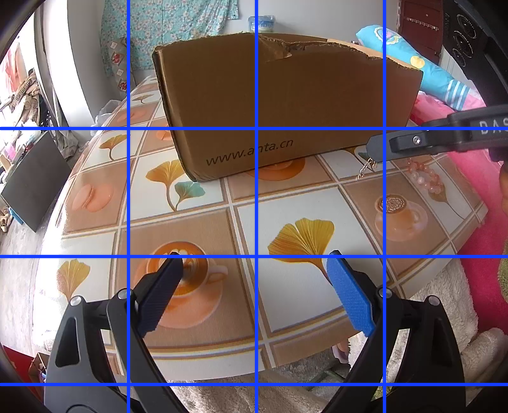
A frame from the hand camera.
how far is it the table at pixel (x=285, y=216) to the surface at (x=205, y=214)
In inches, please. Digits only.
2.4
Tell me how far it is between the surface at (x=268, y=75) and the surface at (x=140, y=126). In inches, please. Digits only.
9.0
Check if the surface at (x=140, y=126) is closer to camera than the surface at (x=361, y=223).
No
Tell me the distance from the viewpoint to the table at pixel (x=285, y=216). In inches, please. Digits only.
5.6
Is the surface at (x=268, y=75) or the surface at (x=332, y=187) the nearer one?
surface at (x=268, y=75)
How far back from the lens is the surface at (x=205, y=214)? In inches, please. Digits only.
5.7
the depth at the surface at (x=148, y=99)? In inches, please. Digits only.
12.8
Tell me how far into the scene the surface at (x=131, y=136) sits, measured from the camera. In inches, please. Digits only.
8.8
